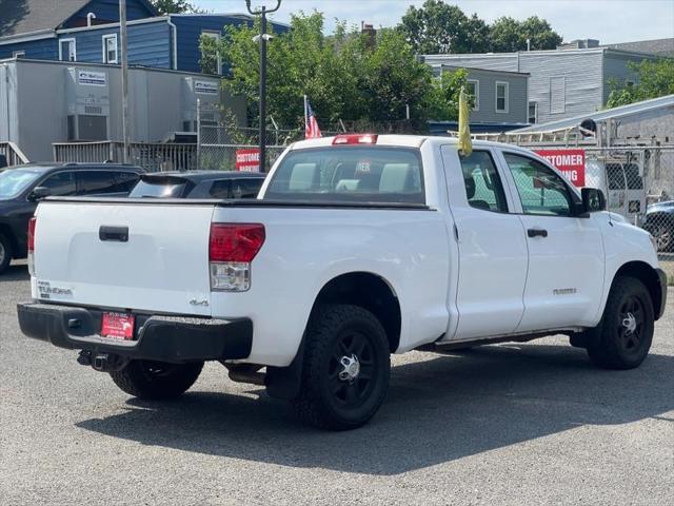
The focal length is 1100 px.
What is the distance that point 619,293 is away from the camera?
31.1 ft

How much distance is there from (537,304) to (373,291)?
1.68 metres

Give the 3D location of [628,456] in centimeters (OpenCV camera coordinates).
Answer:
(178, 124, 671)

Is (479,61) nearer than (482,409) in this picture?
No

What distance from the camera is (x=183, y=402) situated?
8273 millimetres

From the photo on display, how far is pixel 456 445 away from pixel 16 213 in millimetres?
11876

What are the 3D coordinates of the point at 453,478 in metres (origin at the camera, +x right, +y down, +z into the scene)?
(0.66, 1.27, 6.20)

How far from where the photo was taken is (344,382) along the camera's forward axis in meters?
7.21

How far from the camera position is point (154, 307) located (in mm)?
6805

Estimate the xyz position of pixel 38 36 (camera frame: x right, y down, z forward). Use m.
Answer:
(-11.93, -8.65, 43.97)

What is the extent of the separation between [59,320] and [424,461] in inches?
99.4

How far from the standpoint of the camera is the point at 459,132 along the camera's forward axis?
27.5ft

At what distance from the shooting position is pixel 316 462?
6.54m

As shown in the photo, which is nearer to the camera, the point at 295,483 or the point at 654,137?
the point at 295,483

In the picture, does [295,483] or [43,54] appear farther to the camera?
[43,54]

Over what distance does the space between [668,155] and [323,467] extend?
2503 centimetres

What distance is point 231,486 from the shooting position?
19.7 feet

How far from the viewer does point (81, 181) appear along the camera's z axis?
17844mm

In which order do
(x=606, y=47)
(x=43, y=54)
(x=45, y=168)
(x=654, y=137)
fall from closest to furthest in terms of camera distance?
(x=45, y=168) → (x=654, y=137) → (x=43, y=54) → (x=606, y=47)

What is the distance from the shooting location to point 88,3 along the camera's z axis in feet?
152

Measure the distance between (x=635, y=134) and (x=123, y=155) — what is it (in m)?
16.0

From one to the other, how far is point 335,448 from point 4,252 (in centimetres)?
1169

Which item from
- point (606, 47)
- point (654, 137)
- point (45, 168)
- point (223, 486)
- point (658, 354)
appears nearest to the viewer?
point (223, 486)
